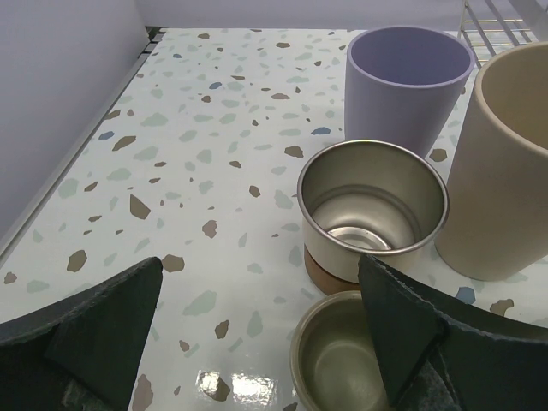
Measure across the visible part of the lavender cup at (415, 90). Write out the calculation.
Physical size ≈ 7.1 cm
Edges: (345, 75), (457, 100)
Apparent size = √((457 - 345)² + (100 - 75)²) = 115 px
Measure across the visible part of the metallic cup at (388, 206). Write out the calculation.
Physical size ≈ 7.3 cm
Edges: (304, 219), (447, 197)
Apparent size = √((447 - 304)² + (219 - 197)²) = 145 px
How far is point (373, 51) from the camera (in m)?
0.241
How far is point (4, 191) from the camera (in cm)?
29.9
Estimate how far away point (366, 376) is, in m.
0.183
